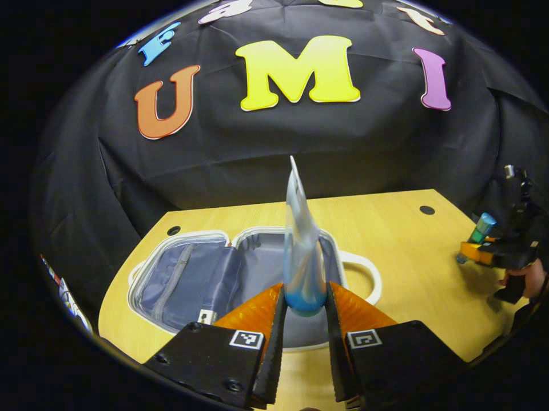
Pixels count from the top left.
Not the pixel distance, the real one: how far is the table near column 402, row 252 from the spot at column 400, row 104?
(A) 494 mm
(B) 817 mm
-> (A)
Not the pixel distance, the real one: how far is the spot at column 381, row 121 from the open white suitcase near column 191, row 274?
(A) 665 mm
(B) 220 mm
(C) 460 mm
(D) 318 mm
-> (A)
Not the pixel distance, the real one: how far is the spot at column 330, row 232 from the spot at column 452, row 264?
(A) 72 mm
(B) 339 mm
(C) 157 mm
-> (B)
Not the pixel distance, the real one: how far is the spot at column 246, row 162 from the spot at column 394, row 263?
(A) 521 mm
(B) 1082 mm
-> (A)
